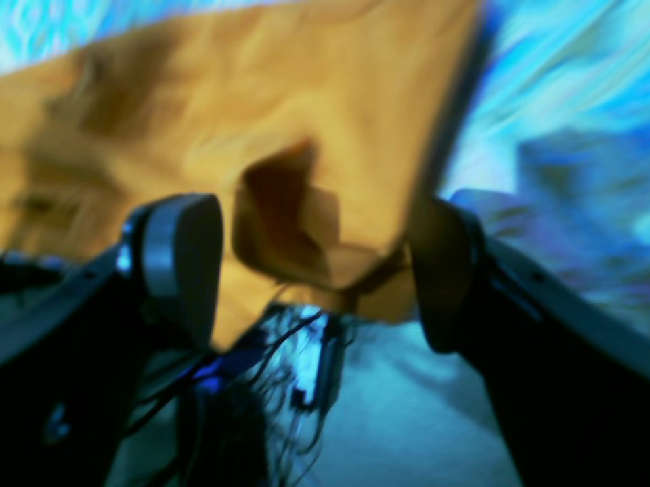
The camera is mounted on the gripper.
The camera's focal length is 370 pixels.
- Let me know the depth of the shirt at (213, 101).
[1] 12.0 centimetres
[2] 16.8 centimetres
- [2] 16.8 centimetres
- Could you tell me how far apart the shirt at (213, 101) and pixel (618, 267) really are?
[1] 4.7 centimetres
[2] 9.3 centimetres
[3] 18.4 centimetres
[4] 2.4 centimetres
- [3] 18.4 centimetres
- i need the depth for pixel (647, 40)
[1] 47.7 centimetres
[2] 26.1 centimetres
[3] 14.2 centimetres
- [3] 14.2 centimetres
